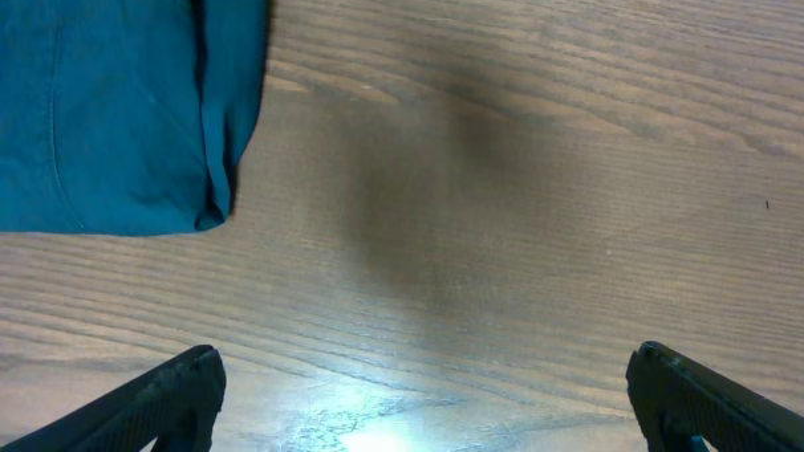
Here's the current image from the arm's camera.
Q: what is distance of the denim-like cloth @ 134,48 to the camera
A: Somewhere near 9.3 in.
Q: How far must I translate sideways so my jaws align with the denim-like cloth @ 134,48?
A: 6.4 in to the left, approximately.
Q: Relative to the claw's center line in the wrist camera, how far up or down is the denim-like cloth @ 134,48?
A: Go 2.0 in up.
